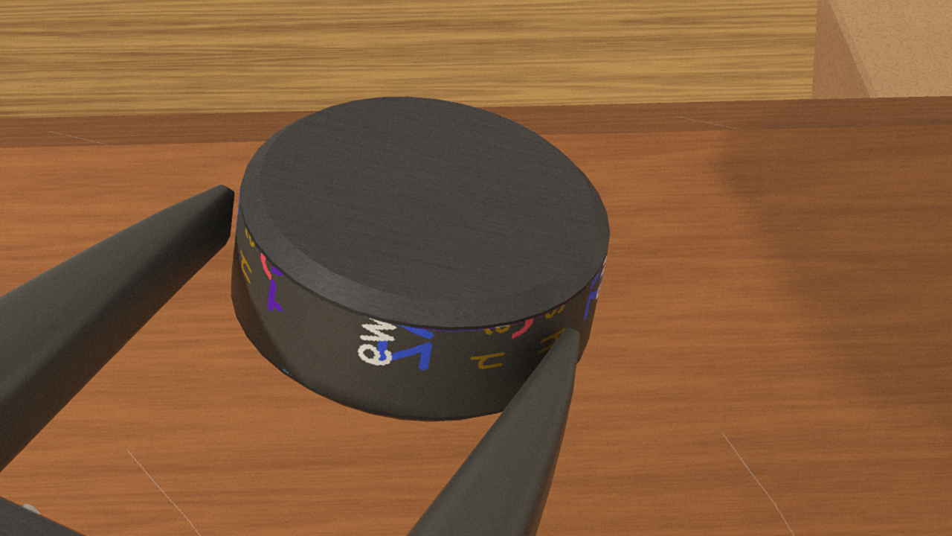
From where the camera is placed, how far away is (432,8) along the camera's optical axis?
11.983 feet

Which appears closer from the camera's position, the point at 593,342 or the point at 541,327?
the point at 541,327

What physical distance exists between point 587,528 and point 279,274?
0.859 ft

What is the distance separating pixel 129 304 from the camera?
571mm

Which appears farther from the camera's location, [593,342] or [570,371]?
[593,342]

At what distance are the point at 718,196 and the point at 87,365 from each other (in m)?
0.253

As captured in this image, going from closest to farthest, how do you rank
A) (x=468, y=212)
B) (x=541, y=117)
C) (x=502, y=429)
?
(x=502, y=429), (x=468, y=212), (x=541, y=117)

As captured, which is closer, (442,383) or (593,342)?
(442,383)

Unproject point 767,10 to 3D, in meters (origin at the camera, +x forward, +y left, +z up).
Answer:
(3.641, -0.405, 0.358)

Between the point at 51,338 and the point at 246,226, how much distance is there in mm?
58

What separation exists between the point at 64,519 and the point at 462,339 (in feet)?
0.887

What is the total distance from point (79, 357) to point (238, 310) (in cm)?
5.1

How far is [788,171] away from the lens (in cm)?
75.6

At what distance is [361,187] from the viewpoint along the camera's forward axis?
59.3 cm

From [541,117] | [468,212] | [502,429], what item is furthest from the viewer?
[541,117]

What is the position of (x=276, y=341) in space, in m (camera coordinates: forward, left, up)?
(0.584, 0.045, -0.016)

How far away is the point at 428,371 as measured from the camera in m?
0.572

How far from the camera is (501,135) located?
2.026 feet

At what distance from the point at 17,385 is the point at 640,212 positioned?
26.8 centimetres

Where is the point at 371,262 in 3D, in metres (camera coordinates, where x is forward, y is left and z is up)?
(0.572, 0.023, 0.001)

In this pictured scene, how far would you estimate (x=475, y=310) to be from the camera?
1.860 feet

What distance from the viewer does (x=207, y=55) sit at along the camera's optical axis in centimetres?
351.2

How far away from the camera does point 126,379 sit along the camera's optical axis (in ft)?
2.555
